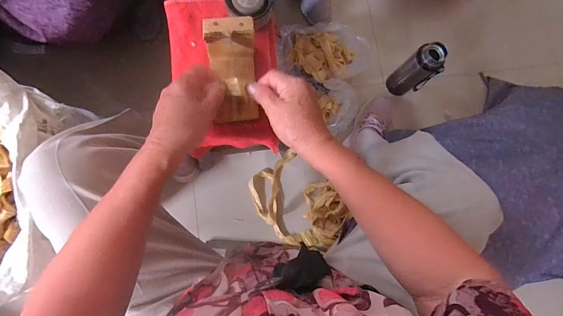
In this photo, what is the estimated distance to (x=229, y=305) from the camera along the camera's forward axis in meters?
0.26

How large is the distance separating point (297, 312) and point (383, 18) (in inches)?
35.50

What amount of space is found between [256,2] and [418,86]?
1.917 ft

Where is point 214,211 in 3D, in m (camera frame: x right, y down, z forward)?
(-0.185, 0.148, 0.821)

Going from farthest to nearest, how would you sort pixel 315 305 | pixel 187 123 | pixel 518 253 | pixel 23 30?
pixel 518 253
pixel 23 30
pixel 187 123
pixel 315 305

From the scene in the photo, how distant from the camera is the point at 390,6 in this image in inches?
35.38

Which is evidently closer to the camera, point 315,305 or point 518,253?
point 315,305

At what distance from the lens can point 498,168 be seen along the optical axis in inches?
29.24

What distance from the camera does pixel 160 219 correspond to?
1.402ft

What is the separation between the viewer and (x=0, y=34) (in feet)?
2.51

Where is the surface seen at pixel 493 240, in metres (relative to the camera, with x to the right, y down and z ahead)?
(0.476, 0.186, 0.667)

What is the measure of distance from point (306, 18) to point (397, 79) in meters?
0.32

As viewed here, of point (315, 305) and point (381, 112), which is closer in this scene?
point (315, 305)

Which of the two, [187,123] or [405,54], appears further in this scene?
[405,54]

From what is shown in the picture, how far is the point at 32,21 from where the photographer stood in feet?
1.83

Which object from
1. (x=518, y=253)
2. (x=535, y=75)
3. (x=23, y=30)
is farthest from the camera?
(x=535, y=75)

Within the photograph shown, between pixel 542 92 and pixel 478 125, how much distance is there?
17.7cm

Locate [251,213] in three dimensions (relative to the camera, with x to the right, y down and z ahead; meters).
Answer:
(-0.083, 0.155, 0.829)

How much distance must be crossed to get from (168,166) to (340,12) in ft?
2.60

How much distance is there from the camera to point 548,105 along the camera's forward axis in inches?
28.90

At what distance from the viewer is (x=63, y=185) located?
1.144ft

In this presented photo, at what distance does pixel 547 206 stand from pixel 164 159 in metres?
0.85

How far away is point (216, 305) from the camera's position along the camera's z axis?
0.839 ft
